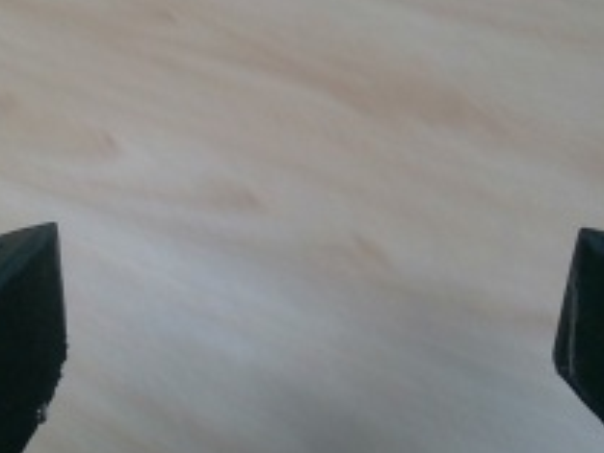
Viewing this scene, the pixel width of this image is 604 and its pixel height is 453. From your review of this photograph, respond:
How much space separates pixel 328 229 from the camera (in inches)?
6.89

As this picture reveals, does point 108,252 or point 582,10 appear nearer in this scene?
point 108,252

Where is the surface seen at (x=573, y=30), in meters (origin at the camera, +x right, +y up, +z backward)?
(0.094, 0.068, -0.227)

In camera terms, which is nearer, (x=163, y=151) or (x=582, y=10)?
(x=163, y=151)

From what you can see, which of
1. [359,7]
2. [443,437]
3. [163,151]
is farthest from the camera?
[359,7]

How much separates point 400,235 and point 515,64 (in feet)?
0.274

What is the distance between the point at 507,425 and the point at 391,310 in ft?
0.122

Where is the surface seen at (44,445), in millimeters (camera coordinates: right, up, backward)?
(-59, -50, -139)

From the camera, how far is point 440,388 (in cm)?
15.0

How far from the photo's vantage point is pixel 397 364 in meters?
0.153

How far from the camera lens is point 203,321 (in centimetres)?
15.8

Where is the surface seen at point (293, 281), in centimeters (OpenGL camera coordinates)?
(-0.3, -1.4, -16.5)

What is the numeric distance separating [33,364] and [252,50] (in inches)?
6.38

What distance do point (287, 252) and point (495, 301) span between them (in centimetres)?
5.5

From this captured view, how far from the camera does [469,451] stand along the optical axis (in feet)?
0.465

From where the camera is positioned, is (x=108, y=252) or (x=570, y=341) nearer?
(x=570, y=341)

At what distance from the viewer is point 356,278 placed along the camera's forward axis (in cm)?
16.6

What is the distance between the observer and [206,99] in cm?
20.4

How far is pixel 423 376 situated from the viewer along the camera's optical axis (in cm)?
15.1

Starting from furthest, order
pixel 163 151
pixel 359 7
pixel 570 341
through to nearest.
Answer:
1. pixel 359 7
2. pixel 163 151
3. pixel 570 341

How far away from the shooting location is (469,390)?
0.149 metres

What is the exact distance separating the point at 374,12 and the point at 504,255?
10.9 centimetres

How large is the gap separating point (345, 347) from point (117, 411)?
5.7cm
